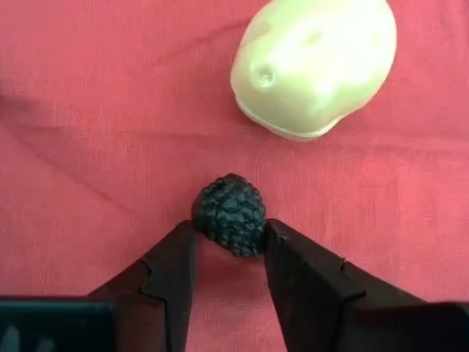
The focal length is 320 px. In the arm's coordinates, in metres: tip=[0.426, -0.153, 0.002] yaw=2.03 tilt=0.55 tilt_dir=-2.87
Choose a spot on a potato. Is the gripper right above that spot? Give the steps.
Potato: at (314, 65)
Going straight down, the gripper lands at: (221, 234)
Error right in the image ≈ 0.022 m
Error up in the image ≈ 0.047 m
Image right, in the arm's axes = (cos(yaw), sin(yaw)) = (cos(2.03), sin(2.03)) = (-0.443, 0.896)
Image up, in the arm's axes = (-sin(yaw), cos(yaw)) = (-0.896, -0.443)
Move = error right × image right + error up × image up = 0.022 × (-0.443, 0.896) + 0.047 × (-0.896, -0.443) = (-0.052, -0.001) m
Goal = tip + move = (0.426, -0.153) + (-0.052, -0.001) = (0.374, -0.154) m
Length of the move = √((-0.052)² + (-0.001)²) = 0.052 m
Lined up (within 0.02 m)? 0.052 ≥ 0.02, so no
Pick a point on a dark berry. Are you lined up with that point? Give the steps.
Dark berry: at (229, 214)
Going straight down, the gripper lands at: (221, 234)
Error right in the image ≈ 0.000 m
Error up in the image ≈ 0.005 m
Image right, in the arm's axes = (cos(yaw), sin(yaw)) = (cos(2.03), sin(2.03)) = (-0.443, 0.896)
Image up, in the arm's axes = (-sin(yaw), cos(yaw)) = (-0.896, -0.443)
Move = error right × image right + error up × image up = 0.000 × (-0.443, 0.896) + 0.005 × (-0.896, -0.443) = (-0.004, -0.002) m
Goal = tip + move = (0.426, -0.153) + (-0.004, -0.002) = (0.422, -0.155) m
Length of the move = √((-0.004)² + (-0.002)²) = 0.004 m
Lined up (within 0.02 m)? 0.004 < 0.02, so yes
